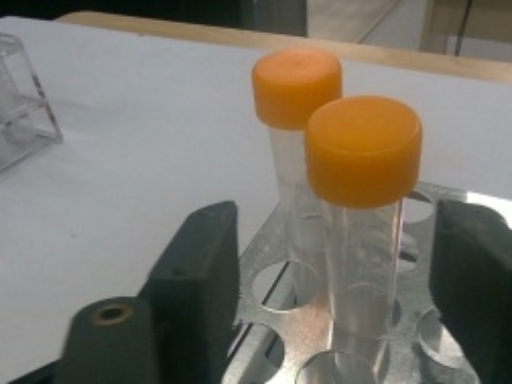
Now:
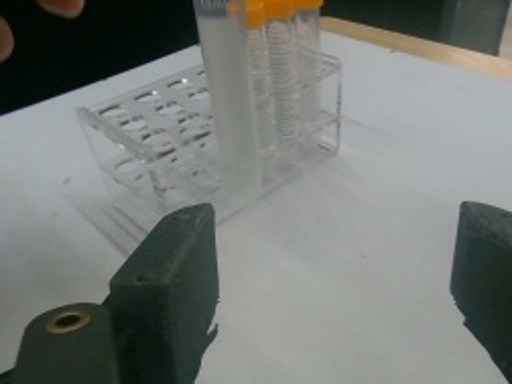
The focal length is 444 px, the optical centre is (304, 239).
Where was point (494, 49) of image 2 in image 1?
[301, 34]
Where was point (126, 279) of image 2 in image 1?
on the gripper
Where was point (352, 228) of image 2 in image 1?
[66, 211]
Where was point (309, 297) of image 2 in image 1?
[4, 290]
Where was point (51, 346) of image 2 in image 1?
on the gripper
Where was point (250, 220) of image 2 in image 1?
out of view
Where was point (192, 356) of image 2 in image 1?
on the gripper
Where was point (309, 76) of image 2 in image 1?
out of view
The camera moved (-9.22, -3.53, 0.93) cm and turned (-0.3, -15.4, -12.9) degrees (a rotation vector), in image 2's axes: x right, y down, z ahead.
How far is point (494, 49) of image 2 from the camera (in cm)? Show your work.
Match in image 1: (301, 34)
Lens distortion: small
With the camera's turn undone = (301, 34) rotated by (0.3, 15.4, 12.9) degrees = (472, 39)
Parallax in x = 472 - 494 = -22 px
Pixels from centre = 472 - 304 = 168 px
Depth = (focal length * move right - pixels from centre * move ahead) / parallax = (444 * (-9.22) - 168 * 0.93) / (-22) = (-4093.68 - 156.24) / (-22) = -4249.92 / (-22) = 193.2 cm
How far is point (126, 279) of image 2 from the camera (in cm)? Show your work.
Match in image 1: it moves with the camera, so can't triangulate
Depth ~ 7.3 cm
